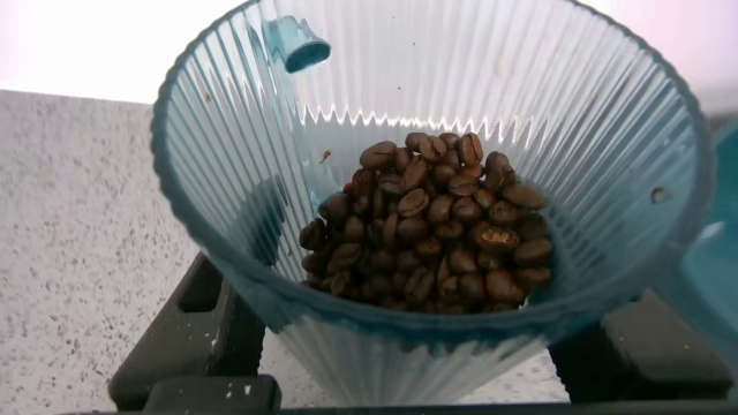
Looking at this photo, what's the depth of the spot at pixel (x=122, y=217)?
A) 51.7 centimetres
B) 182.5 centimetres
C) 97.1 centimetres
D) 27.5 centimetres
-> D
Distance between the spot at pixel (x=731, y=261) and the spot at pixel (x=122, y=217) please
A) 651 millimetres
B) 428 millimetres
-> B
